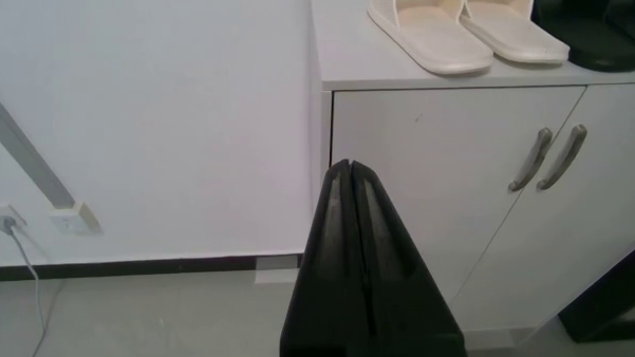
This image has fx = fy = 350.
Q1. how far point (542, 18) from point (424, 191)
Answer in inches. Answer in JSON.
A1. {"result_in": 7.9}

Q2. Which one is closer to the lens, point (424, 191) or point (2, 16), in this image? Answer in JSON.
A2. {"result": "point (424, 191)"}

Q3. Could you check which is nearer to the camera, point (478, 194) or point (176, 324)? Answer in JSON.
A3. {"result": "point (478, 194)"}

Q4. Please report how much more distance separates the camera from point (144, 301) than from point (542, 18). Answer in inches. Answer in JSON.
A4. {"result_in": 19.8}

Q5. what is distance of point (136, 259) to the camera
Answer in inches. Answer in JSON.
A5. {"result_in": 33.0}

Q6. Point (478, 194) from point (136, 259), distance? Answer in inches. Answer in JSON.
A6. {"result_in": 31.2}

